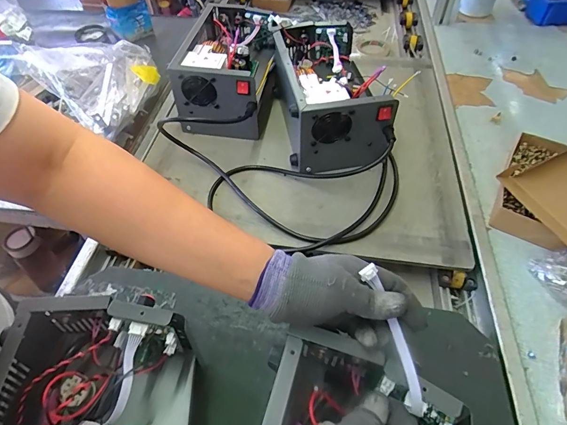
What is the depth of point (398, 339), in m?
0.33
